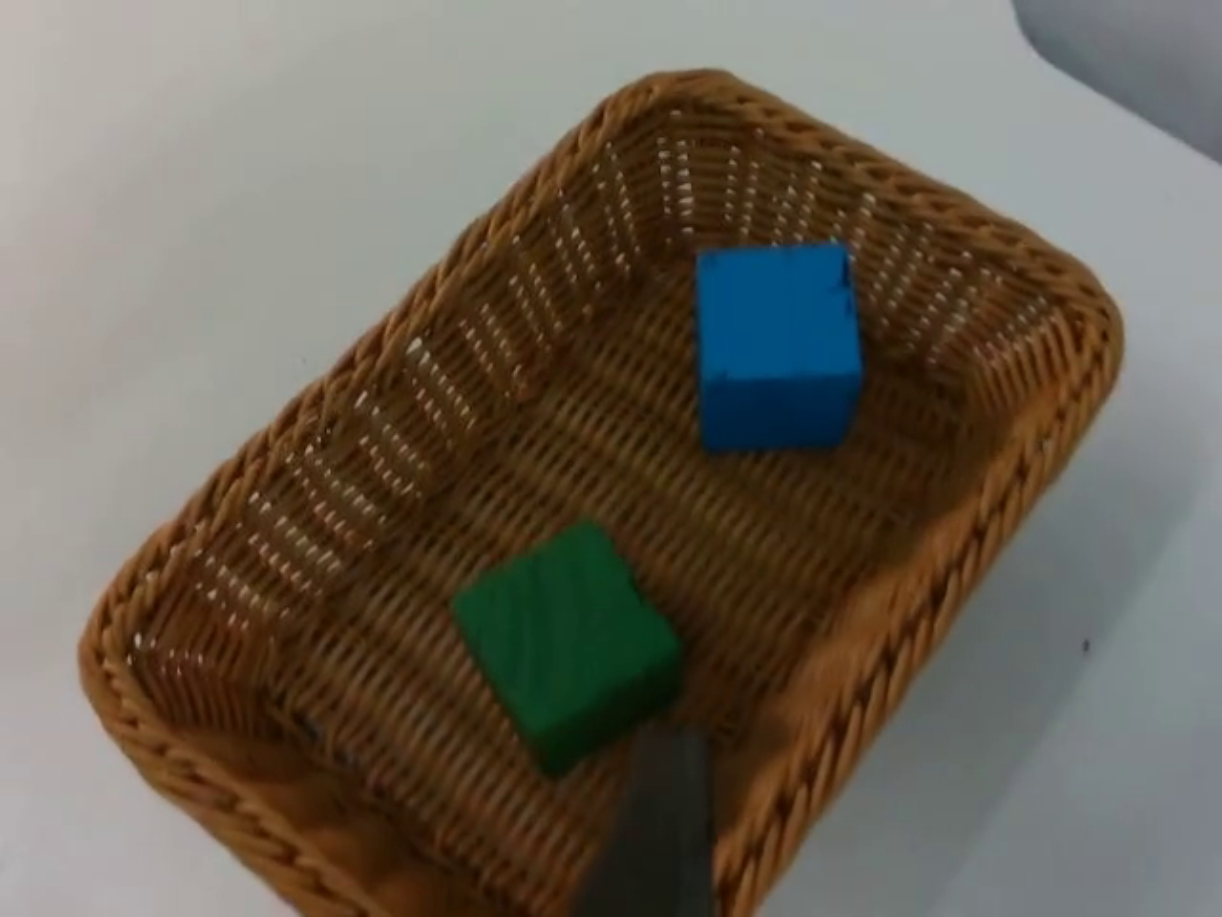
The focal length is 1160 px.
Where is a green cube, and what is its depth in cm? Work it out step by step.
Pixel: (579, 660)
Edge pixels: (518, 557), (625, 729)
Apparent size = √((625 − 518)² + (729 − 557)²) = 203 px
True size ≈ 6.1 cm
Distance = focal length × true size / apparent size = 1160 × 6.1 / 203 = 34.9 cm
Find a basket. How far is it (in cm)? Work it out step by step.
Pixel: (277, 669)
Edge pixels: (350, 350), (883, 721)
Apparent size = √((883 − 350)² + (721 − 350)²) = 649 px
True size ≈ 19.4 cm
Distance = focal length × true size / apparent size = 1160 × 19.4 / 649 = 34.7 cm
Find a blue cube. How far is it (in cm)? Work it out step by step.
Pixel: (778, 344)
Edge pixels: (773, 246), (784, 447)
Apparent size = √((784 − 773)² + (447 − 246)²) = 201 px
True size ≈ 6.7 cm
Distance = focal length × true size / apparent size = 1160 × 6.7 / 201 = 38.7 cm
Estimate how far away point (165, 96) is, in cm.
50.6
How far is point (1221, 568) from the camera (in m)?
0.392
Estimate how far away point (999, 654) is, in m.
0.381
